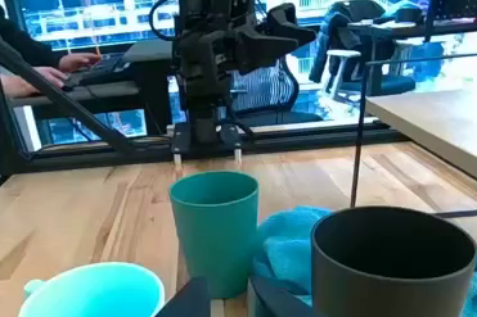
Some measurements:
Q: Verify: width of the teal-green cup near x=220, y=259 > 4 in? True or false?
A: False
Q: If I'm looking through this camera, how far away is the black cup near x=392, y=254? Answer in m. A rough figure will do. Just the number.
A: 0.24
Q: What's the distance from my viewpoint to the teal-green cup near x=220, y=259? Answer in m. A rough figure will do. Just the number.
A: 0.36
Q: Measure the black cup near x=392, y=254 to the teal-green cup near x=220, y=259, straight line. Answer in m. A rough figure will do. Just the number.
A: 0.15
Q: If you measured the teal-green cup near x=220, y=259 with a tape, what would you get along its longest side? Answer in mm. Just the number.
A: 115
